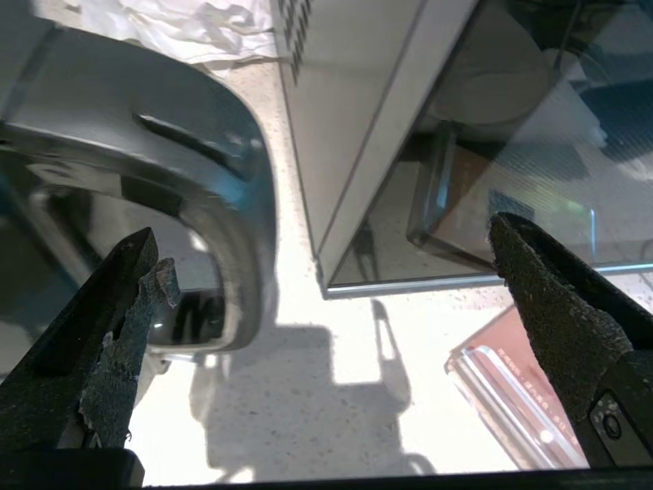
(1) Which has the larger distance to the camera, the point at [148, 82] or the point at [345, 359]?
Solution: the point at [345, 359]
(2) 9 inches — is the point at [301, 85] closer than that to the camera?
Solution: no
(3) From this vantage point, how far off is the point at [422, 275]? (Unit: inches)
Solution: 12.4 inches
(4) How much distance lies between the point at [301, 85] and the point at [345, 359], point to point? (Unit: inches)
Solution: 7.5 inches
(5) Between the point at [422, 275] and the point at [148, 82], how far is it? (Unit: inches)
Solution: 10.2 inches
